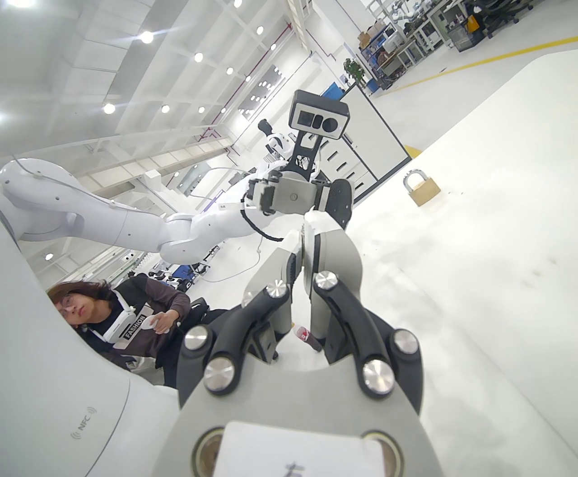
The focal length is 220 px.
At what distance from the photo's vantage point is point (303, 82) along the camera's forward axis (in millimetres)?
5729

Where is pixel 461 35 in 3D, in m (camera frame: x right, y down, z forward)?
(2.553, -2.888, 2.980)

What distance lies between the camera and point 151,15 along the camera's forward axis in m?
2.926

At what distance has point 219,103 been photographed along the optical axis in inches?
237.95

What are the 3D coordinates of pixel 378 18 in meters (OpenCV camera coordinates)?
(1.944, -4.738, 4.602)

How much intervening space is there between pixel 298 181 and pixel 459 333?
224 millimetres

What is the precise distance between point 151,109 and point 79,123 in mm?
1474

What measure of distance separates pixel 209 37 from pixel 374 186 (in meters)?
4.623

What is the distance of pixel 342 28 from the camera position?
4.735 m

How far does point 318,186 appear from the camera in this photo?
0.828 ft

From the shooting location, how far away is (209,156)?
5963 mm

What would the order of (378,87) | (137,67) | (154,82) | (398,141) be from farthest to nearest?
(378,87), (154,82), (137,67), (398,141)

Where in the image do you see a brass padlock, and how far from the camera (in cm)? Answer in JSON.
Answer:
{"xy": [421, 189], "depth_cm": 36.8}

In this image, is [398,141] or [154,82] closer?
[398,141]

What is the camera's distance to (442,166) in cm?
40.5

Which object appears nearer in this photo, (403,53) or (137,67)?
(137,67)

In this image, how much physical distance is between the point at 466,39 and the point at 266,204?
4.669 meters

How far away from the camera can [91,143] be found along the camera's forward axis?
385.6 cm
